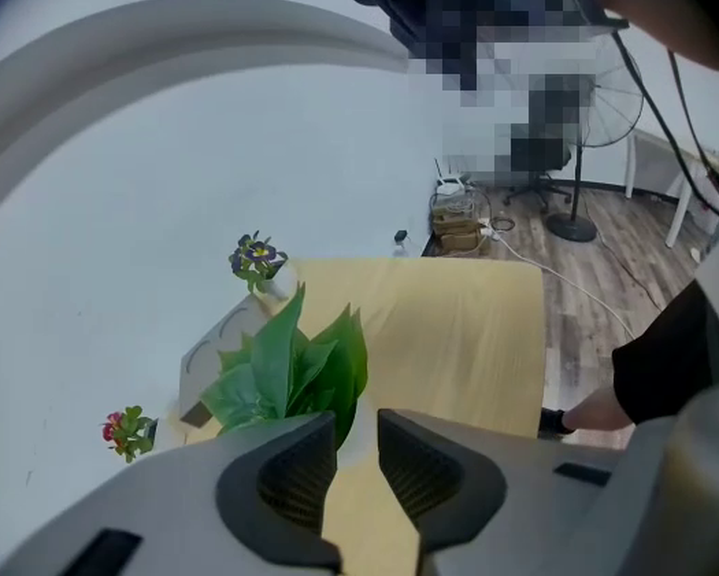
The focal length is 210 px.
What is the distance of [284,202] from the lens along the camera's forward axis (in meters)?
0.60

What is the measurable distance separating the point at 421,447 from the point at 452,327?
0.23 metres

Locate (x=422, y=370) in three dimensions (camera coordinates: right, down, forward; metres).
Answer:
(0.080, 0.103, 0.239)

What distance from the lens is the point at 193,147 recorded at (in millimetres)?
371

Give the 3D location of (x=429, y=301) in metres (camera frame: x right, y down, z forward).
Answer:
(0.109, 0.019, 0.311)

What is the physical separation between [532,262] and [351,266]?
1364mm

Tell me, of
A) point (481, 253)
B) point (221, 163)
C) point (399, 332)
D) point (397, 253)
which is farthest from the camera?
point (481, 253)

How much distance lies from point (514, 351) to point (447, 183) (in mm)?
1759

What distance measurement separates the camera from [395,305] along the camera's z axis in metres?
0.33

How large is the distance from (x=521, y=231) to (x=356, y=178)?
1.38 metres

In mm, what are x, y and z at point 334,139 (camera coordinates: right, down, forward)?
(-94, -600, 745)

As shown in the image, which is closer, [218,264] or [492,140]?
[218,264]

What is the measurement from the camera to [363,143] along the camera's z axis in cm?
89.2

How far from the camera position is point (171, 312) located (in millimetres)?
369

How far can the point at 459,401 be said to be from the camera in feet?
0.64

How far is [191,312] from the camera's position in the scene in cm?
40.5

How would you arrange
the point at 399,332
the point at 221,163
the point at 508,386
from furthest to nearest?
the point at 221,163, the point at 399,332, the point at 508,386

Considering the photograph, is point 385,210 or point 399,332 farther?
point 385,210

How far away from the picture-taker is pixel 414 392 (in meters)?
0.22

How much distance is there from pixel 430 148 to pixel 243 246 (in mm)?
1871

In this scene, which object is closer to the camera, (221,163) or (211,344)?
(211,344)

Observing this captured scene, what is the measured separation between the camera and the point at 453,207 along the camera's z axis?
56.39 inches

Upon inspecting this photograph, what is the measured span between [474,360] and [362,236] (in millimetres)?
785
